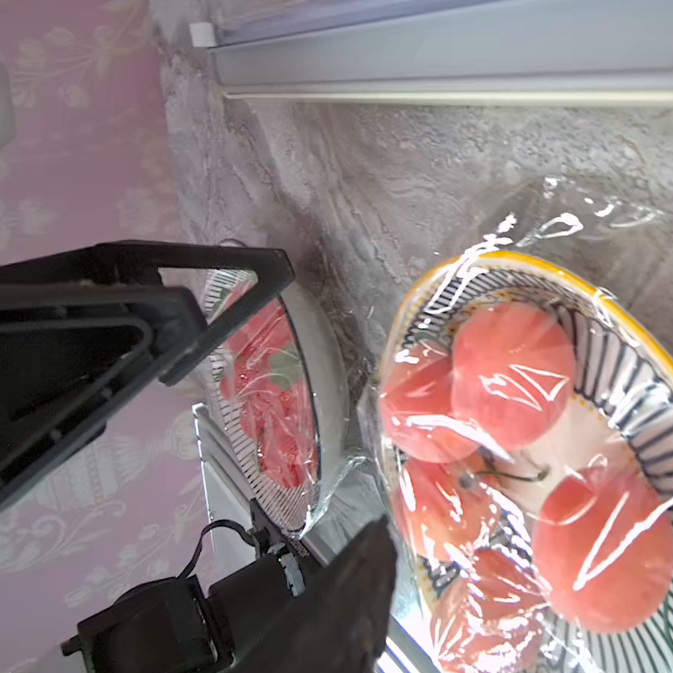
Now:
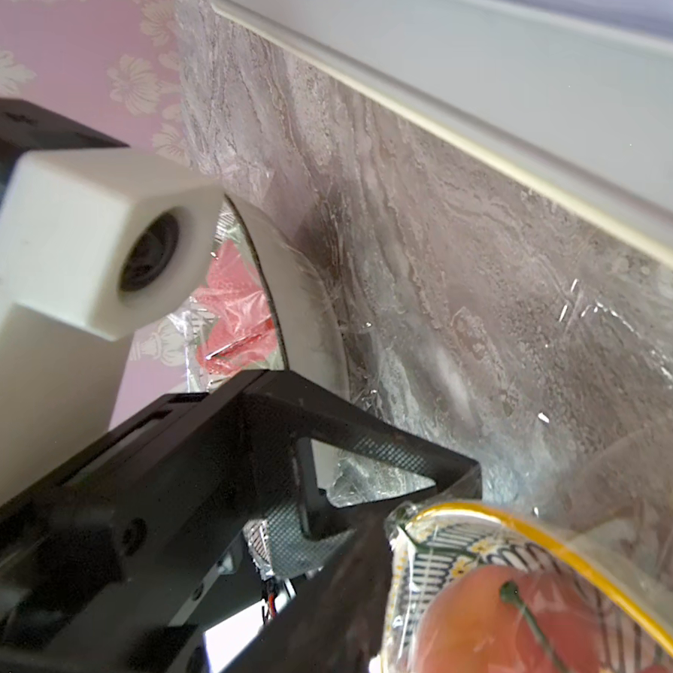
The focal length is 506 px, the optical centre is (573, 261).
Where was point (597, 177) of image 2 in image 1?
[416, 77]
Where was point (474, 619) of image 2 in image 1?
[426, 375]
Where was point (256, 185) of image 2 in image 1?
hidden
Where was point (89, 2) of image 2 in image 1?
[98, 150]
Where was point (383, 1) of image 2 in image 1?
[328, 44]
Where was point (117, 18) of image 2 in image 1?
[121, 159]
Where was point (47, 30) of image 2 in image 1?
[66, 178]
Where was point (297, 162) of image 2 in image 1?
[285, 215]
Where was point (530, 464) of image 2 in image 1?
hidden
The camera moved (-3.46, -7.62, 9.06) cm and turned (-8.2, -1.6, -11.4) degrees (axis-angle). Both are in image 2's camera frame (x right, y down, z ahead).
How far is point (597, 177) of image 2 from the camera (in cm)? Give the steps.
Same point in image 1: (416, 77)
Lens distortion: small, but non-square pixels can throw off triangulation
Depth by eye ≈ 6.3 cm
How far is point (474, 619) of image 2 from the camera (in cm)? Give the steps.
Same point in image 1: (426, 375)
Lens distortion: small, but non-square pixels can throw off triangulation
Depth by eye ≈ 11.8 cm
